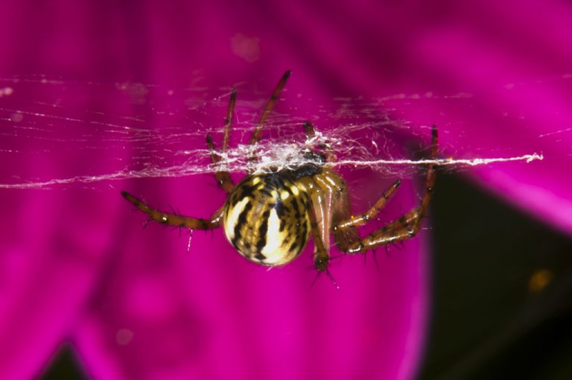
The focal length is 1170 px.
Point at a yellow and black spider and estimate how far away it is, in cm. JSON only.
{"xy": [296, 206], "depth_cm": 4.6}
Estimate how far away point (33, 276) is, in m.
0.046
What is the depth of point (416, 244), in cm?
4.7
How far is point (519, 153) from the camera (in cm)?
4.3
